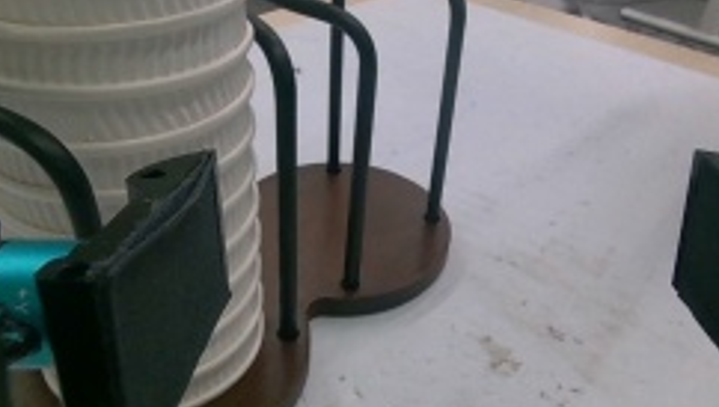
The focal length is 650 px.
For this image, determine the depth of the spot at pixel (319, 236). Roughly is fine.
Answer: 12 inches
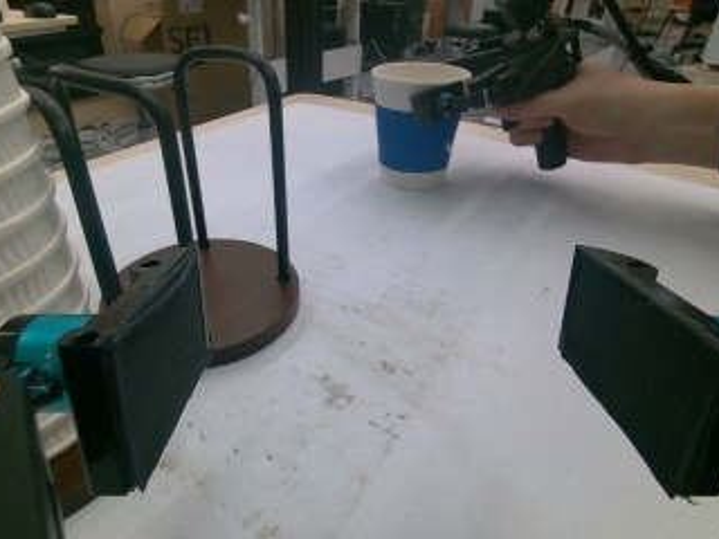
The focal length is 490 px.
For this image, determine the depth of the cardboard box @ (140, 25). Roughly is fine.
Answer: 92 inches
